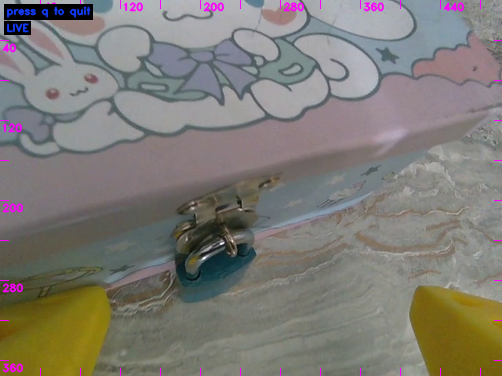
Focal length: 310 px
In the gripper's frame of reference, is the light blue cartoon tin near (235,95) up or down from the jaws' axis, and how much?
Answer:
up: 0.06 m
